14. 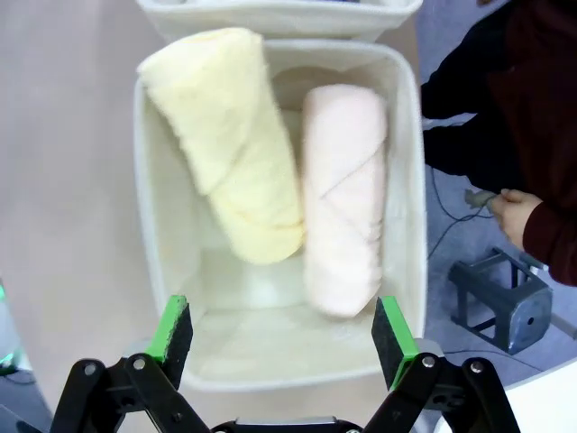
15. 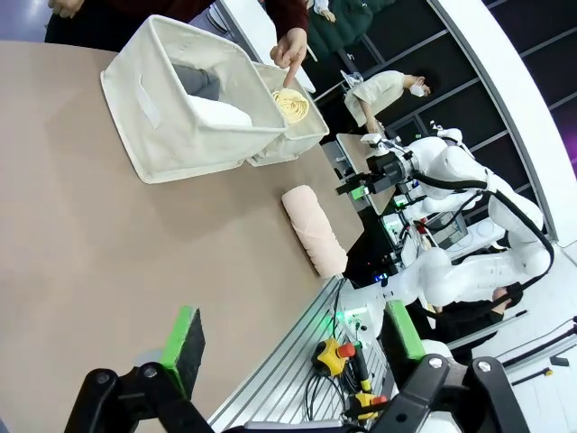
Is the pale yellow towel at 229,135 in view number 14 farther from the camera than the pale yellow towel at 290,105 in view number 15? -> No
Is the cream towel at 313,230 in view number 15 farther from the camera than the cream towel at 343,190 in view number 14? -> Yes
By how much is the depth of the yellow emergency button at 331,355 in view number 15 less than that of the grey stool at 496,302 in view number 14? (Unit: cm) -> 29.0 cm
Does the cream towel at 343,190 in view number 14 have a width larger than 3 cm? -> Yes
